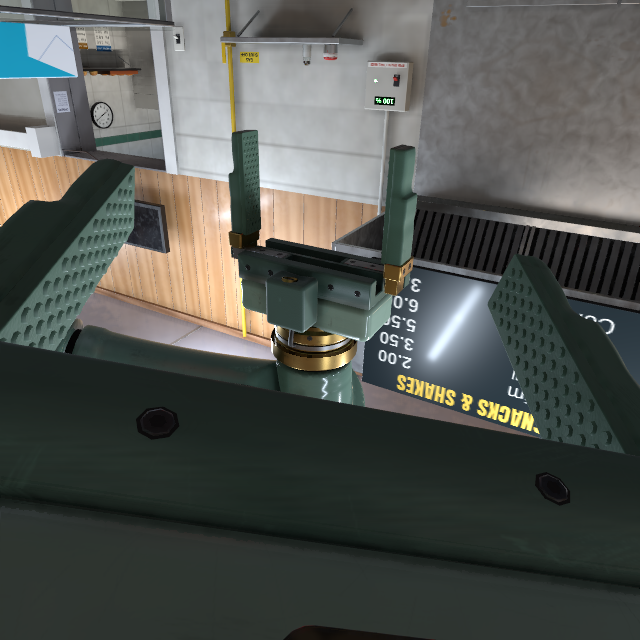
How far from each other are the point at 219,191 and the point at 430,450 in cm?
312.1

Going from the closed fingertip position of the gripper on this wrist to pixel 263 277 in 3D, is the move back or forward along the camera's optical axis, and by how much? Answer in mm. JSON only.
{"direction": "forward", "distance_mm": 231}

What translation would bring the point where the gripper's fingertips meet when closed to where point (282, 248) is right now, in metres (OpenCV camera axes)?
(-0.032, -0.034, 0.257)

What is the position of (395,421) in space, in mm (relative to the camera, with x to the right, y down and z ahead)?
(10, 14, 68)

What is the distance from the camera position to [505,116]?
212.8 centimetres

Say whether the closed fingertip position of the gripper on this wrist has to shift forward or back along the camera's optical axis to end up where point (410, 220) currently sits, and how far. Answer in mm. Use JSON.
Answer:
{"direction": "forward", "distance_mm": 183}

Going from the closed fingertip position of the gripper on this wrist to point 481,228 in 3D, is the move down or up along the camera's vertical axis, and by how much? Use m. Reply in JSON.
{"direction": "up", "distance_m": 0.379}

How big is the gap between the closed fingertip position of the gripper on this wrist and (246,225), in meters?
0.248

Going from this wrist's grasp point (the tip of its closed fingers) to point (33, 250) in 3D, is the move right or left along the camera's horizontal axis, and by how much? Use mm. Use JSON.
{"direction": "left", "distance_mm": 57}

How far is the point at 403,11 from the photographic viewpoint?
216.4 centimetres

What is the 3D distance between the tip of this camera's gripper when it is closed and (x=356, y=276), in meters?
0.200

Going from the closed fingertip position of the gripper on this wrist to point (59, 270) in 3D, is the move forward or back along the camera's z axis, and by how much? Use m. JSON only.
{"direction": "back", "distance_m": 0.051}

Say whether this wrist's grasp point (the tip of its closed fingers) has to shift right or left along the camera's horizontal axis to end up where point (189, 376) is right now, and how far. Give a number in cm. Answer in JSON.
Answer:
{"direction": "left", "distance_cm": 1.9}

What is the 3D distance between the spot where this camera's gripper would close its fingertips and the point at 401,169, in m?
0.180

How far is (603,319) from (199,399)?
159.3 centimetres

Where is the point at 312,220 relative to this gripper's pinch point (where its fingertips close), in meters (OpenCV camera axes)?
(-0.043, -0.523, 2.640)

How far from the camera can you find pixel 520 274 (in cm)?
14.5

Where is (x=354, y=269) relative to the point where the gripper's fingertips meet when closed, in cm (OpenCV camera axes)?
(2.3, -1.3, 21.4)

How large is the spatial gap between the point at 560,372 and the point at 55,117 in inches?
159.51

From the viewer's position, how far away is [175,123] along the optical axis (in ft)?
9.797
